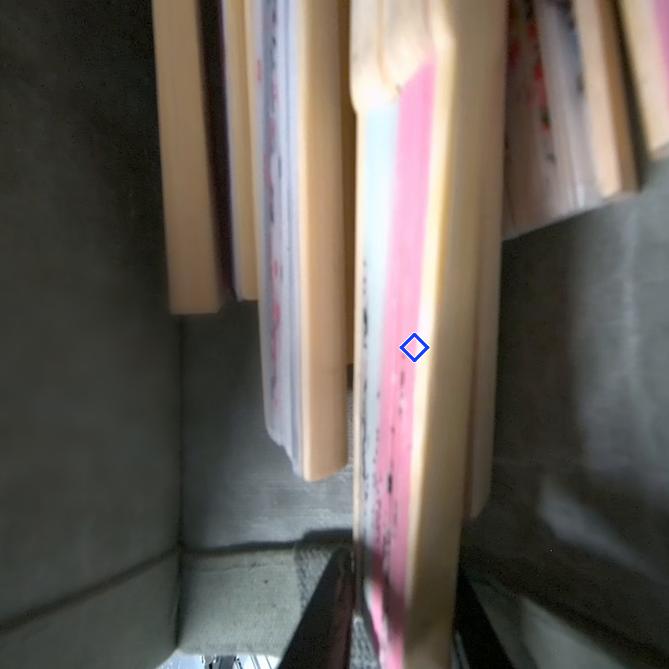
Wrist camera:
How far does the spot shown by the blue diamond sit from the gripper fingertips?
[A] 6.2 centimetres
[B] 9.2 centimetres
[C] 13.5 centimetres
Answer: [A]
